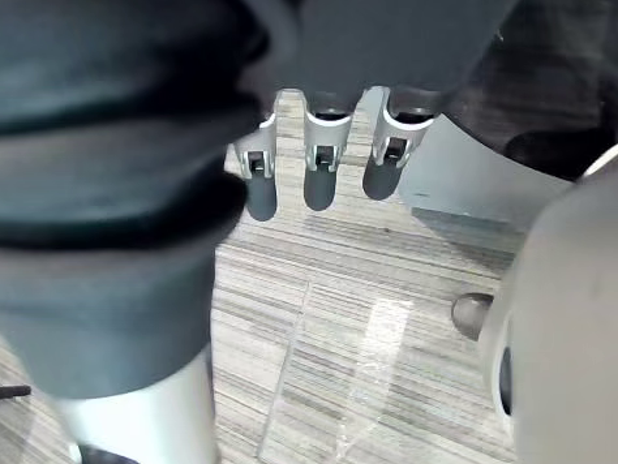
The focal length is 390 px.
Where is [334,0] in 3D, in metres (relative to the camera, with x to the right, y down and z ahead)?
(0.004, -0.037, 0.064)

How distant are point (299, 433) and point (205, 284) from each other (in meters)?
0.645

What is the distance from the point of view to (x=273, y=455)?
64.0 centimetres

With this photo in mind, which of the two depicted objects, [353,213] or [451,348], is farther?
[353,213]

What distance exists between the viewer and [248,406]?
0.678 m

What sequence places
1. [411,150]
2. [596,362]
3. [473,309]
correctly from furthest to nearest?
1. [473,309]
2. [411,150]
3. [596,362]

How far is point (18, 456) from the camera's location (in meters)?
0.897

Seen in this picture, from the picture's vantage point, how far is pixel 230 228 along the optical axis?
6.9cm

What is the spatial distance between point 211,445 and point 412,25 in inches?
3.64

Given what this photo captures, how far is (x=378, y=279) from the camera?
625mm

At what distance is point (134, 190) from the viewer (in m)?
0.048

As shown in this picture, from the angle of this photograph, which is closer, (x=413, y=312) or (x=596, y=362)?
(x=596, y=362)

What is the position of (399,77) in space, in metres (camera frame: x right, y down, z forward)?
(0.020, -0.034, 0.089)

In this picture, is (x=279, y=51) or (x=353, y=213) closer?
(x=279, y=51)

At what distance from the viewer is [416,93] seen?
0.104 metres

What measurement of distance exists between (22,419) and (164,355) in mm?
1157

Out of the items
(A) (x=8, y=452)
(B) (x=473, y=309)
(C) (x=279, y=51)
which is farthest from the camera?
(A) (x=8, y=452)

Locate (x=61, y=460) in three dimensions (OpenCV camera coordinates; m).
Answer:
(-0.533, 0.495, 0.832)

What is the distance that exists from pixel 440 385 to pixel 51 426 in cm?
85.5

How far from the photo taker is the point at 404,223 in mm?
626

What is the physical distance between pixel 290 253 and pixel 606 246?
60.1 centimetres

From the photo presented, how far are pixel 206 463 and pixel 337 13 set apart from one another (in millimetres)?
91

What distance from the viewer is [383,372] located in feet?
1.938
